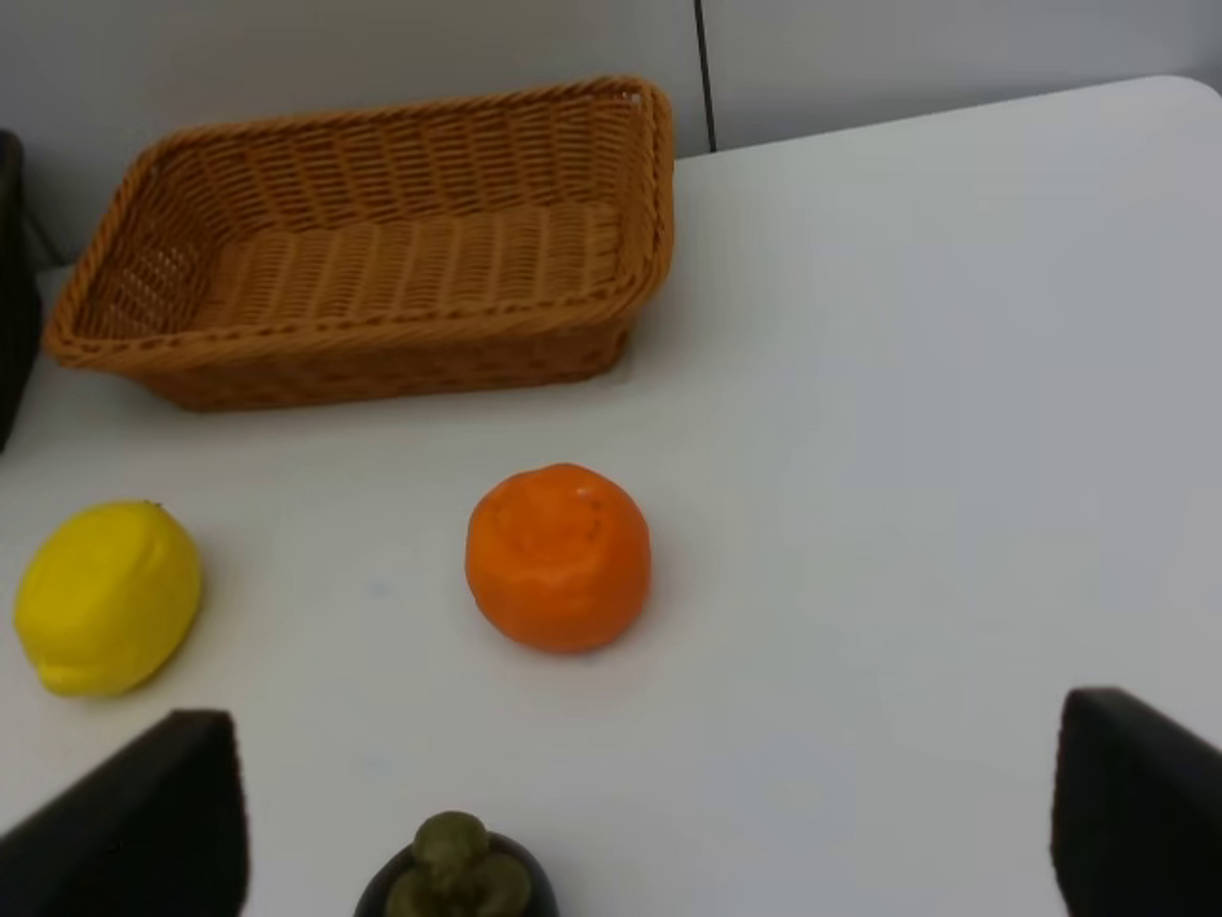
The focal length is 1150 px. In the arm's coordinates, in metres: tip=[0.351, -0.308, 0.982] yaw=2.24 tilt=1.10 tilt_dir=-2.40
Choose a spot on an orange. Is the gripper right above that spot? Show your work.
Orange: at (558, 558)
Spot straight below the gripper: below the image
Gap right in the image ~ -0.055 m
Gap up in the image ~ 0.189 m
Image right, in the arm's axes = (cos(yaw), sin(yaw)) = (cos(2.24), sin(2.24)) = (-0.620, 0.784)
Image up, in the arm's axes = (-sin(yaw), cos(yaw)) = (-0.784, -0.620)
Move = gap right * image right + gap up * image up = -0.055 * (-0.620, 0.784) + 0.189 * (-0.784, -0.620) = (-0.114, -0.160) m
New position = tip + move = (0.351, -0.308) + (-0.114, -0.160) = (0.237, -0.468) m
Length of the move = sqrt((-0.114)**2 + (-0.160)**2) = 0.196 m
Lined up (within 0.02 m)? 0.196 >= 0.02, so no
